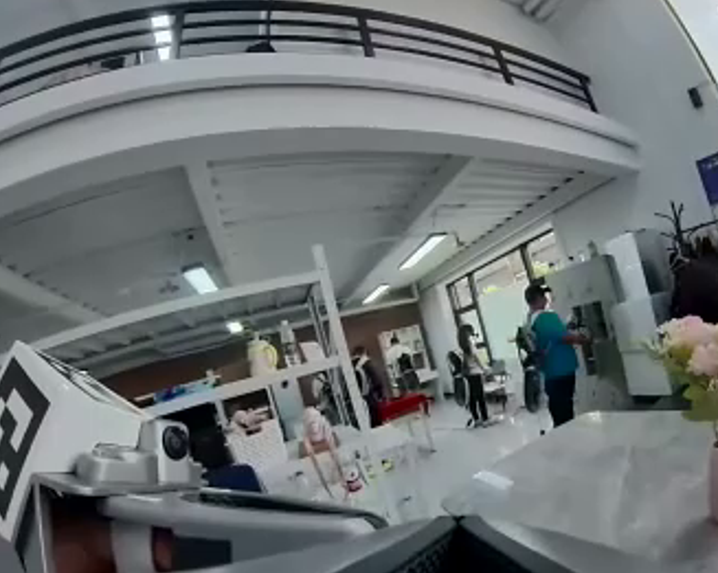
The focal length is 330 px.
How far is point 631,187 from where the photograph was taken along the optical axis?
2875 millimetres

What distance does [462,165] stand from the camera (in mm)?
2689

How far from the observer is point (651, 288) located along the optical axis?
242.5cm

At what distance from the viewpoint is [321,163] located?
106.14 inches

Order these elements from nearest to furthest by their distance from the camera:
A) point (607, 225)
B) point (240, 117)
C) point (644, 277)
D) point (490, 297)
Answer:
point (240, 117) < point (644, 277) < point (607, 225) < point (490, 297)

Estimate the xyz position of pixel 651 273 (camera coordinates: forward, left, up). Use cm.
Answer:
(248.5, -278.9, 27.7)

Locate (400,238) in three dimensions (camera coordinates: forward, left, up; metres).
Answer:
(4.020, -0.476, 0.578)

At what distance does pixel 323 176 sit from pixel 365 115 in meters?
0.95

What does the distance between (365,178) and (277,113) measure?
4.269ft

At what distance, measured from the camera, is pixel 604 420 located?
0.73m

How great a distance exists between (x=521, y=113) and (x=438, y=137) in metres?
0.88

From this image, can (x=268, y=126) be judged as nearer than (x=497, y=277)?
Yes

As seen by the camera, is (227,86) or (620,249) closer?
(227,86)

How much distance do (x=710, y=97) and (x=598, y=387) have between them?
10.512 ft

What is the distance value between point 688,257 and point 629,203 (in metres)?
1.33

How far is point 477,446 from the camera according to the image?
136.73 inches

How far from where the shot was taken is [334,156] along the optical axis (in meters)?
2.65

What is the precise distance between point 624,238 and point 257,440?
3523 millimetres

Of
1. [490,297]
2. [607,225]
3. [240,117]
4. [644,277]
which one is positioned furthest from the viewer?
[490,297]

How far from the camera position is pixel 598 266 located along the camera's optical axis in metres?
2.93

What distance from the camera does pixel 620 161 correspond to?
8.836 feet

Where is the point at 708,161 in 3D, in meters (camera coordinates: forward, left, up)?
(2.011, -3.039, 1.414)

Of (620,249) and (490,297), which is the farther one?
(490,297)
